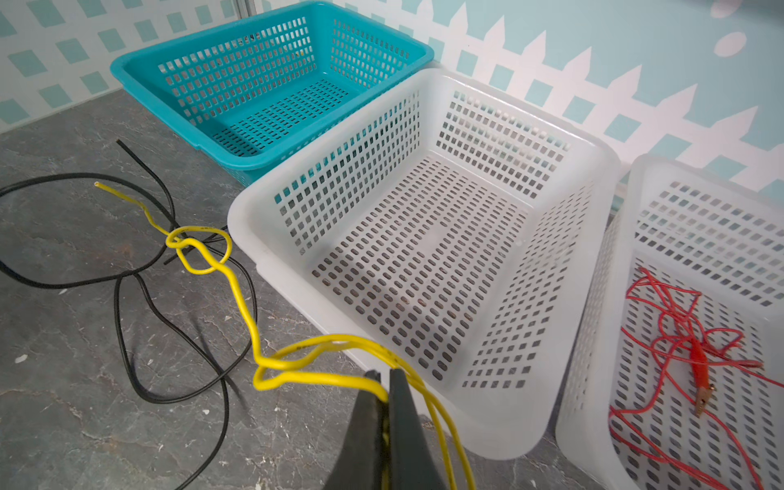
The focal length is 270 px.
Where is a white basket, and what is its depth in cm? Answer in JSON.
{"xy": [423, 230], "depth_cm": 35.1}
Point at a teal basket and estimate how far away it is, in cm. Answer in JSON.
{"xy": [249, 85], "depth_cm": 44.9}
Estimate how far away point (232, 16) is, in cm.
63.8
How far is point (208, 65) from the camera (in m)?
0.40
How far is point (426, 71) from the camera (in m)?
0.38
